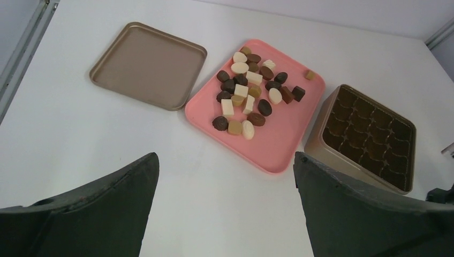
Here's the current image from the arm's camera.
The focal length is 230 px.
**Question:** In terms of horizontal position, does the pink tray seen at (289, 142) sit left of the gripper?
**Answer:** no

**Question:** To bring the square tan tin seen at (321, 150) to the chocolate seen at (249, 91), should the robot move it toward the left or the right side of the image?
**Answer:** left

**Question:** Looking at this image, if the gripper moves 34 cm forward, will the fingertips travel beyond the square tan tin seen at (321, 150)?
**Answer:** yes

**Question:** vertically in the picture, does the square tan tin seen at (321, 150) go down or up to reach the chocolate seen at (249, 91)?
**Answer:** up

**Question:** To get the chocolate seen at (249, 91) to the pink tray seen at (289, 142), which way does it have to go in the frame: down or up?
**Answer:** down

